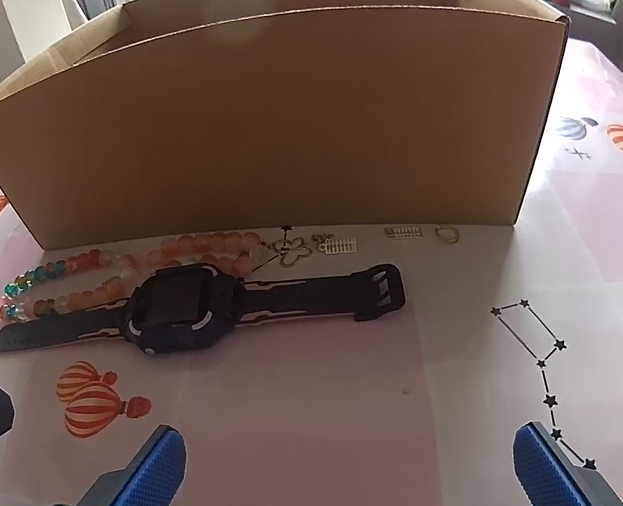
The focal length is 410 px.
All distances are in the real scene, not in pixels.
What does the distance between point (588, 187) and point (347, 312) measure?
0.201 m

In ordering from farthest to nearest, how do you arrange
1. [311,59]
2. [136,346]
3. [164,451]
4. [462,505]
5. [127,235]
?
[127,235] > [136,346] > [311,59] > [462,505] > [164,451]

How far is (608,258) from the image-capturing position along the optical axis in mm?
198

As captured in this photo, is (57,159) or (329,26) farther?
(57,159)

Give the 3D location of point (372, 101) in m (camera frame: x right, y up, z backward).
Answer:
(0.025, 0.067, -0.170)

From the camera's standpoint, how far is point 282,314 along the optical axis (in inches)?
7.80

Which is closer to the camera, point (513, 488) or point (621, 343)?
point (513, 488)

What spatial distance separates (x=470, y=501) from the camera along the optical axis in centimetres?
12.5

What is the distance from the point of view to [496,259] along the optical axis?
8.11 inches

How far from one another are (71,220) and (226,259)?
127 millimetres

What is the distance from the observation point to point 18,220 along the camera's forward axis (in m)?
0.321

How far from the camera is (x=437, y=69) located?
153 millimetres

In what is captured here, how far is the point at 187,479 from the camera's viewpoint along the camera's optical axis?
0.147m

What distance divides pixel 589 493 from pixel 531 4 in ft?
0.685

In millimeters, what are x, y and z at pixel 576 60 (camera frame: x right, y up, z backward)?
(344, 282, -428)

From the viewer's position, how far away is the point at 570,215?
22.4cm

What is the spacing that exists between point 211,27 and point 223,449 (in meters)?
0.175

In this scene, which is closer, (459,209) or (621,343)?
(621,343)

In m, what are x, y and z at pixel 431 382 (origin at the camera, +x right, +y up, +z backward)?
(0.051, -0.055, -0.164)

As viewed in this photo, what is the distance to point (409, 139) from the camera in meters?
0.183

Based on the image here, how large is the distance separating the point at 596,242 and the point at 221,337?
22.4 cm

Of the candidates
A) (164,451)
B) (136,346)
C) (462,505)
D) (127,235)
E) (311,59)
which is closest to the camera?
(164,451)

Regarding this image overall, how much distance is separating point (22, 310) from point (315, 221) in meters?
0.212
